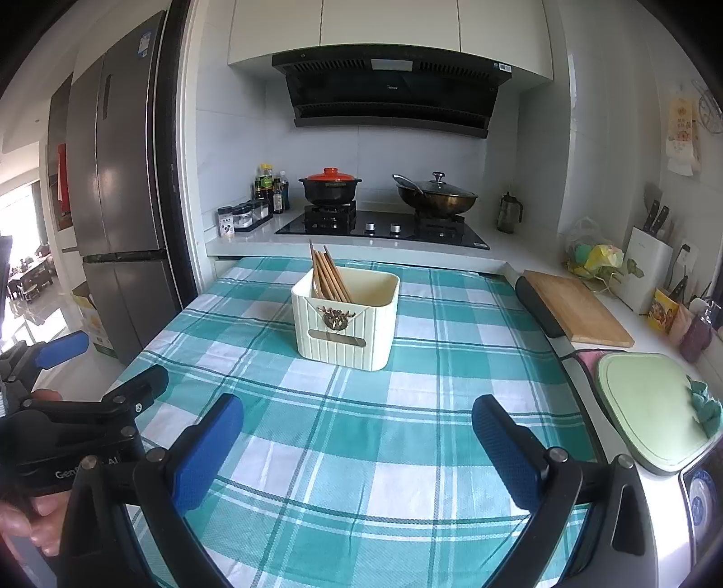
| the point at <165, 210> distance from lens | 29.5 in |
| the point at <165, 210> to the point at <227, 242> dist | 10.7 in |
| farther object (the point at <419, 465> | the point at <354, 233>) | the point at <354, 233> |
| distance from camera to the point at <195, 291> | 35.7 in |
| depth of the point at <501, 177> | 43.9 in |
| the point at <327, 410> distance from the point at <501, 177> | 52.2 in |
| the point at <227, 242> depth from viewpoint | 34.7 in |
